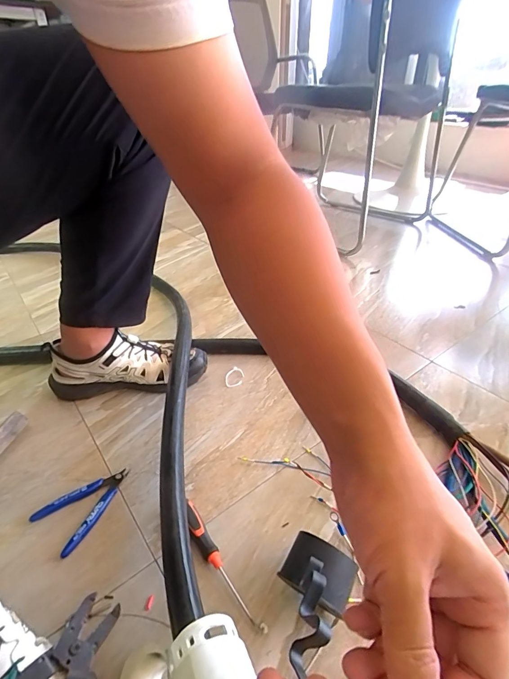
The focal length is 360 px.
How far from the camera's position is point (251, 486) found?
500 millimetres

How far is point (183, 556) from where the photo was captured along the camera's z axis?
0.37 metres

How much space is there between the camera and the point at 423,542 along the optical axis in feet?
0.55

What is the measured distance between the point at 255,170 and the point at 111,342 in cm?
42.2

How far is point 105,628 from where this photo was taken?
0.34 meters

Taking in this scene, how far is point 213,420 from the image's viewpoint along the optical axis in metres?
0.60

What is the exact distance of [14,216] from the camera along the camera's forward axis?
38.8 cm

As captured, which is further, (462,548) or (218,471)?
(218,471)

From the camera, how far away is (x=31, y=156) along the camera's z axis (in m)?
0.37

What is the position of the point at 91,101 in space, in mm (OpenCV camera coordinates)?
(-164, -241, 361)

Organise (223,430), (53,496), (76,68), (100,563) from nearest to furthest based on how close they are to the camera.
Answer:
(76,68)
(100,563)
(53,496)
(223,430)

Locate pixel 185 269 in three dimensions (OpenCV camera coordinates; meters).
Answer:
(-0.221, -0.226, 1.145)

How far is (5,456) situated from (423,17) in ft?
4.33

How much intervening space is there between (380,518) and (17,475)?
1.778 feet

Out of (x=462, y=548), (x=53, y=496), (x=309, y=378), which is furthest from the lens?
(x=53, y=496)

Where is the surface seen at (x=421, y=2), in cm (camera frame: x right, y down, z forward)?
(41.0, -82.4, 87.3)

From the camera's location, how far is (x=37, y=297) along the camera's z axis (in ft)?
3.23

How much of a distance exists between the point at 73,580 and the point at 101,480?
12.1cm

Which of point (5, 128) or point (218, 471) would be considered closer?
point (5, 128)

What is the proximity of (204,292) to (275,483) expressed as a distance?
614mm

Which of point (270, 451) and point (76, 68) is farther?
point (270, 451)

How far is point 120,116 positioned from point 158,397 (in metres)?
0.43

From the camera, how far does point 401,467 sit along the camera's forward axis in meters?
0.18
